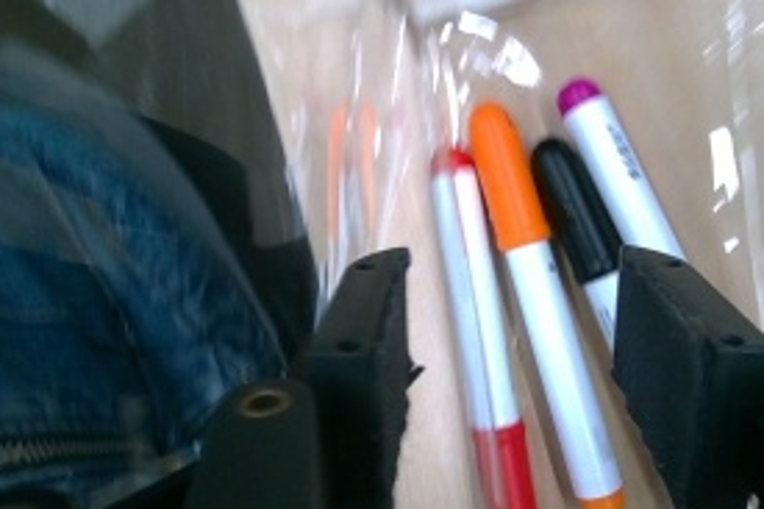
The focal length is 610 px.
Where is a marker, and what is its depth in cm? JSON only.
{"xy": [501, 162], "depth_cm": 18.8}
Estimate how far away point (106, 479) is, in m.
0.201
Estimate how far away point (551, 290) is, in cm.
18.6
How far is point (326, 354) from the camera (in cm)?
7.2
